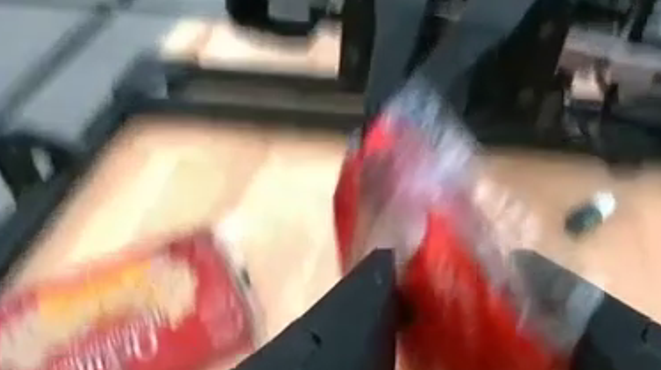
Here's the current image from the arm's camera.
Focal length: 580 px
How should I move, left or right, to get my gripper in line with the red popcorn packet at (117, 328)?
Left
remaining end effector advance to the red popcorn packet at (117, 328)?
18.6 cm
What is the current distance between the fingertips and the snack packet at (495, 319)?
2.9 cm
